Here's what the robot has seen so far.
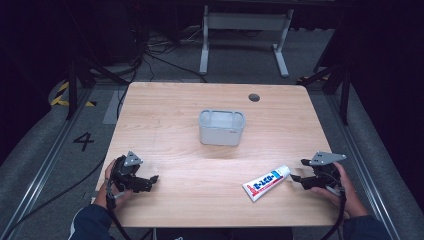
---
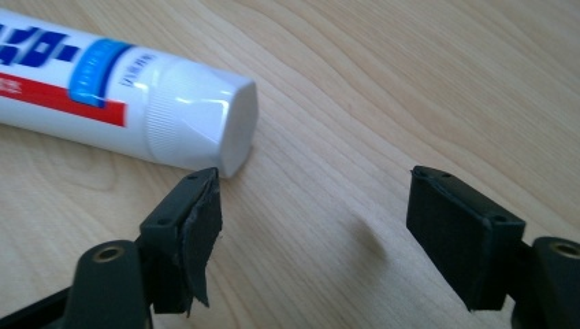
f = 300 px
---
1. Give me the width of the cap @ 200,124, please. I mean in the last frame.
approximately 39 millimetres
